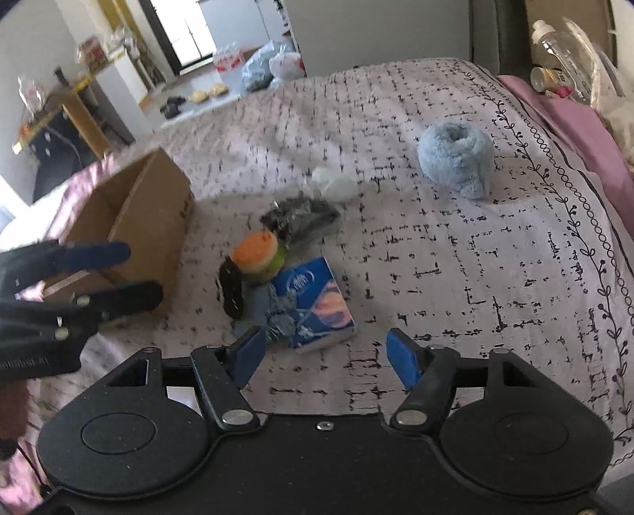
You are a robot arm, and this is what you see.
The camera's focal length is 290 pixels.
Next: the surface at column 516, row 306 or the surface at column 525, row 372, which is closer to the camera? the surface at column 525, row 372
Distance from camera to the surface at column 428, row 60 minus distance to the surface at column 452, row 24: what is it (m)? -0.569m
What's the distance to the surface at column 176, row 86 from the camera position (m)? 2.357m
